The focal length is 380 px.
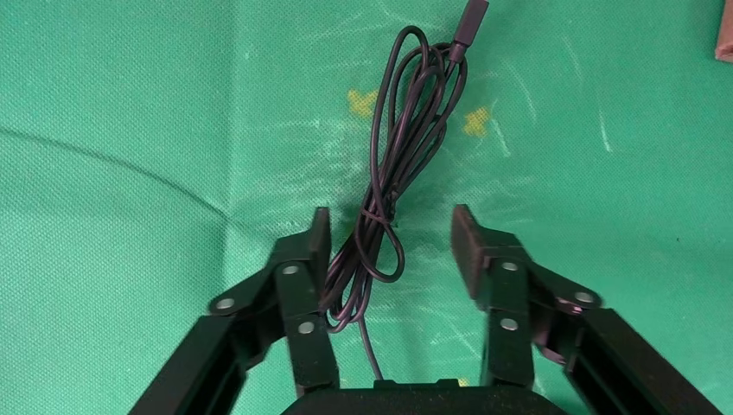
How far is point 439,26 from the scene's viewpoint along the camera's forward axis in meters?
0.184

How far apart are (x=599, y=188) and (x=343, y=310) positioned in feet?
0.517

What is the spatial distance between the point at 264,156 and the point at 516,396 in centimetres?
14.8

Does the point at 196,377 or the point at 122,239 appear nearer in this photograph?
the point at 196,377

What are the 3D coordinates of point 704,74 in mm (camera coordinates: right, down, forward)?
(190, -78, 211)

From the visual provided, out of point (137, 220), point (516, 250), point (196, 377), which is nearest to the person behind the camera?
point (196, 377)

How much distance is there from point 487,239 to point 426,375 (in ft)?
0.369

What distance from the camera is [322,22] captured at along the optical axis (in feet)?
0.576

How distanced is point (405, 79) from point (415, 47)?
15mm

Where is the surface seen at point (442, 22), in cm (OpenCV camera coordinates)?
(3.6, -9.3, 18.4)

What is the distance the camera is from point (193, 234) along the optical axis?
7.07 inches

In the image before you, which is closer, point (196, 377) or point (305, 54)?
point (196, 377)

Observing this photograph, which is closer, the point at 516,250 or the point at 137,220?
the point at 516,250

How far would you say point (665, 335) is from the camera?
0.232 m

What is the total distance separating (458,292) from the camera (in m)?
0.206

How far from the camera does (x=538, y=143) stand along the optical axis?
0.661 feet

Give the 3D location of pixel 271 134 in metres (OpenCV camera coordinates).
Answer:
(-0.046, -0.037, 0.179)

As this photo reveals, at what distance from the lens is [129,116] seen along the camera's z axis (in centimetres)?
16.8

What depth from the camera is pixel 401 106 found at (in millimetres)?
184

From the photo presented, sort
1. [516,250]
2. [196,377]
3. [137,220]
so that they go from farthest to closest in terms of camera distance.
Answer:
[137,220] > [516,250] > [196,377]

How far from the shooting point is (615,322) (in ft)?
0.302

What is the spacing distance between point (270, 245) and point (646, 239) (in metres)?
0.216

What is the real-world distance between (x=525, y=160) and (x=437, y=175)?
0.049 metres
